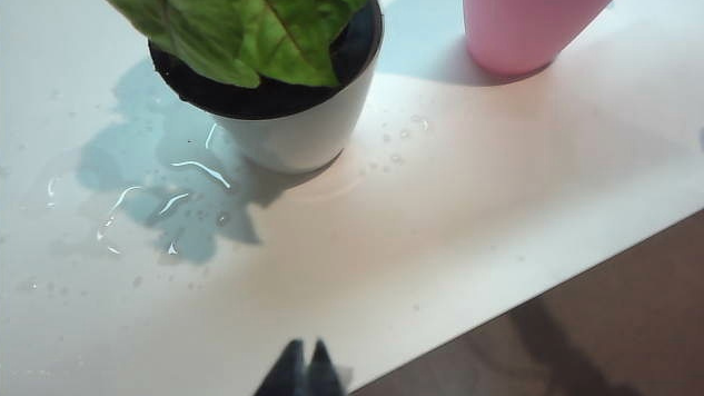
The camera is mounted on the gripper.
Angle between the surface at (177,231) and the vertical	90 deg
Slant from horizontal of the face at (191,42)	80 deg
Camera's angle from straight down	23 deg
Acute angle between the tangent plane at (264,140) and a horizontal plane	77 deg
